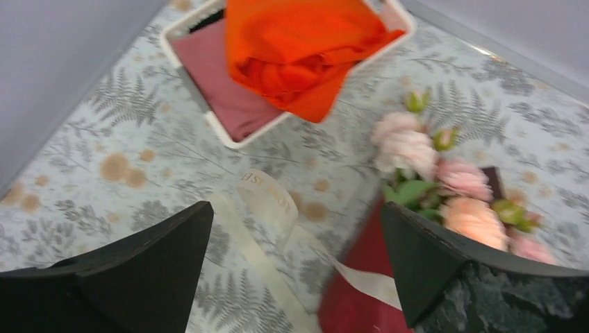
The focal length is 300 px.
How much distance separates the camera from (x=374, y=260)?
33.0 cm

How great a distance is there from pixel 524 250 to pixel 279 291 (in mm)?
304

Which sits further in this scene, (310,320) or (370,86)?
(370,86)

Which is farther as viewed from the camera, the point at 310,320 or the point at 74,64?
the point at 74,64

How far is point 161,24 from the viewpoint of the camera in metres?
0.511

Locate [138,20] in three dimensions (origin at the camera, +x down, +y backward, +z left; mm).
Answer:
(-264, -524, 280)

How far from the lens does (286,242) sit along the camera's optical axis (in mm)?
427

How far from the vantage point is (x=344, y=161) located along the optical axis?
1.460 ft

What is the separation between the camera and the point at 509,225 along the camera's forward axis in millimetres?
346

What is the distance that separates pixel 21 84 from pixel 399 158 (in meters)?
0.555

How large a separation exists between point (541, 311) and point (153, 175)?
19.09 inches

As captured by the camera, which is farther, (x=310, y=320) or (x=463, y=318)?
(x=310, y=320)

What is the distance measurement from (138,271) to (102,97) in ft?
1.694

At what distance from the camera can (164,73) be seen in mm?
492

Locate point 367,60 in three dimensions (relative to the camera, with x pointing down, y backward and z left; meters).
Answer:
(-0.140, -0.383, -0.090)

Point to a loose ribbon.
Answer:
(267,201)

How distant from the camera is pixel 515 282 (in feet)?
0.187

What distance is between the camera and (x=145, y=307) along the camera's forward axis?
0.280ft

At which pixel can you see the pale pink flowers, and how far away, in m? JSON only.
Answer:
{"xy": [430, 163], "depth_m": 0.343}
